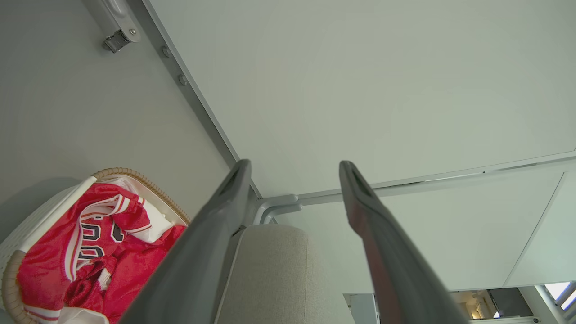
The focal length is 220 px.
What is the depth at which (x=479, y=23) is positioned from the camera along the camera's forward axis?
1.628 ft

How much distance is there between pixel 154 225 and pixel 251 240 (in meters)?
0.356

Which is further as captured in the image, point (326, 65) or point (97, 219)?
point (326, 65)

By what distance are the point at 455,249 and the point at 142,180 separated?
135.0 centimetres

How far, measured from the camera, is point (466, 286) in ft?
4.183

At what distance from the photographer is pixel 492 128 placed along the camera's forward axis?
65.4 cm

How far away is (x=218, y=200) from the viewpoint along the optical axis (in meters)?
0.086

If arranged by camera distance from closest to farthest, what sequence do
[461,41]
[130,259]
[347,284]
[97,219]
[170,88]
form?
[97,219] → [130,259] → [461,41] → [170,88] → [347,284]

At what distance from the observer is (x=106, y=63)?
506 millimetres

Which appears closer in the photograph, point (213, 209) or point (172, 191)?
point (213, 209)

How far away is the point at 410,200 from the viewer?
0.903 meters

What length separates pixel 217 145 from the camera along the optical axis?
879mm

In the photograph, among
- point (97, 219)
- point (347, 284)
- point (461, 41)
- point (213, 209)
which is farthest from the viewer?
point (347, 284)

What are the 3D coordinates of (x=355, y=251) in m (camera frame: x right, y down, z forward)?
(0.354, 0.438, 1.165)

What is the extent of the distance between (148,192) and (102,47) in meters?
0.396

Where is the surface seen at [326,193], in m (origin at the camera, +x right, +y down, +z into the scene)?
(0.159, 0.098, 0.926)

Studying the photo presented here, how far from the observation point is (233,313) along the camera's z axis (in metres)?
0.549

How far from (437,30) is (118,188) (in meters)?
0.781

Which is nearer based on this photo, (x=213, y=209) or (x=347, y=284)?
(x=213, y=209)

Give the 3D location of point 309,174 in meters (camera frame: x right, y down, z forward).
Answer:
(0.081, 0.017, 0.875)

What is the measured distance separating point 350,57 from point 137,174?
1.930 feet

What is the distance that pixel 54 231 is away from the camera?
27.8 cm

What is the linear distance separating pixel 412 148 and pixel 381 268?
2.635 ft
